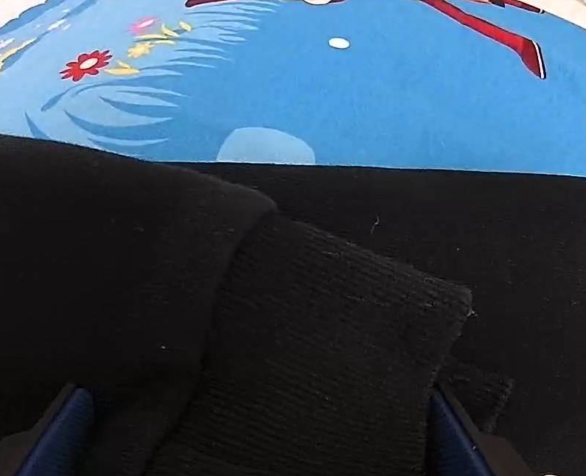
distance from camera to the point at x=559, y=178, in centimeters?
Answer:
14.2
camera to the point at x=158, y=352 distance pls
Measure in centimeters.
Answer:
9.3
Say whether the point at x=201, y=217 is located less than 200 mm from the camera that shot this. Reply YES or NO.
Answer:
YES.
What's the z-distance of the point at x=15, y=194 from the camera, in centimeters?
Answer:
11.4
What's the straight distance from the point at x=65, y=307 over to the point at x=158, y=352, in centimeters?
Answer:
2.9
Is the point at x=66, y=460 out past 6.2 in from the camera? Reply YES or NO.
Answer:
NO.
